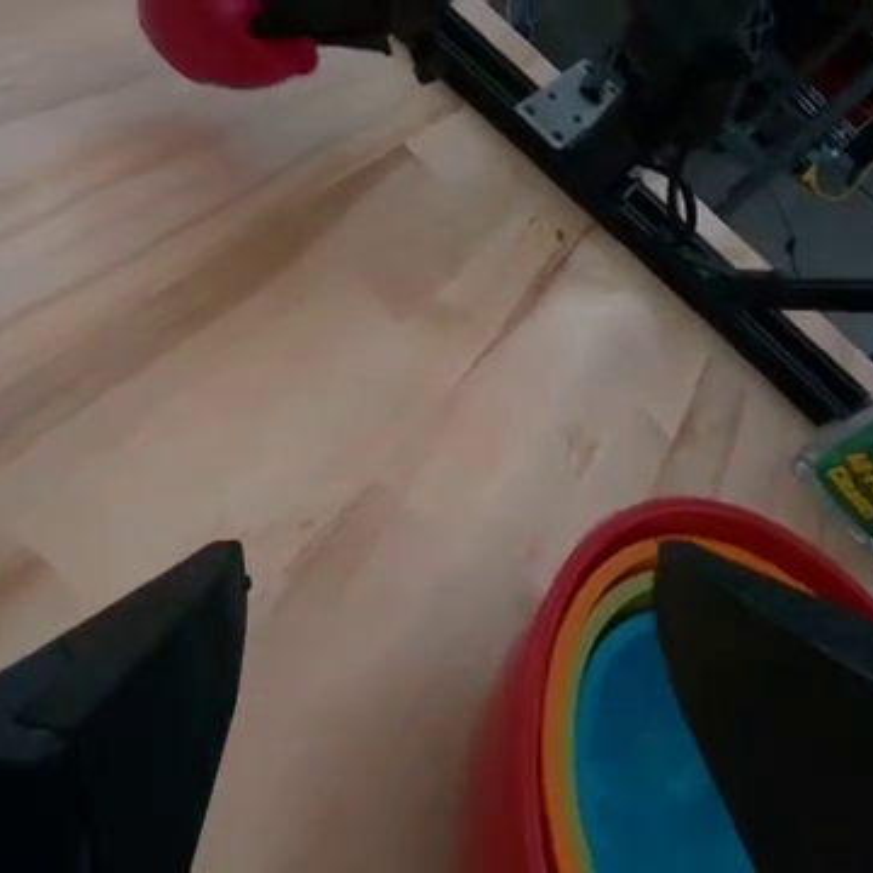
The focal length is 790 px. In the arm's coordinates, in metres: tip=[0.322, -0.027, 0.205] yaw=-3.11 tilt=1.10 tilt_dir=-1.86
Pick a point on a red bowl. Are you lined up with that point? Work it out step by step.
Red bowl: pixel (786, 549)
Going straight down, the gripper lands at: (83, 847)
Gap right in the picture ~ 0.243 m
Gap up in the picture ~ 0.122 m
Picture right, in the arm's axes = (cos(yaw), sin(yaw)) = (cos(-3.11), sin(-3.11)) = (-1.000, -0.032)
Picture up, in the arm's axes = (-sin(yaw), cos(yaw)) = (0.032, -1.000)
Move = gap right * picture right + gap up * picture up = 0.243 * (-1.000, -0.032) + 0.122 * (0.032, -1.000) = (-0.239, -0.130) m
New position = tip + move = (0.322, -0.027) + (-0.239, -0.130) = (0.083, -0.157) m
Length of the move = sqrt((-0.239)**2 + (-0.130)**2) = 0.272 m
Lined up (within 0.02 m)? 0.272 >= 0.02, so no
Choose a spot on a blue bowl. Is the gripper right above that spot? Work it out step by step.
Blue bowl: pixel (653, 808)
Going straight down, the gripper lands at: (83, 847)
Gap right in the picture ~ 0.207 m
Gap up in the picture ~ 0.025 m
Picture right, in the arm's axes = (cos(yaw), sin(yaw)) = (cos(-3.11), sin(-3.11)) = (-1.000, -0.032)
Picture up, in the arm's axes = (-sin(yaw), cos(yaw)) = (0.032, -1.000)
Move = gap right * picture right + gap up * picture up = 0.207 * (-1.000, -0.032) + 0.025 * (0.032, -1.000) = (-0.206, -0.032) m
New position = tip + move = (0.322, -0.027) + (-0.206, -0.032) = (0.116, -0.059) m
Length of the move = sqrt((-0.206)**2 + (-0.032)**2) = 0.208 m
Lined up (within 0.02 m)? 0.208 >= 0.02, so no
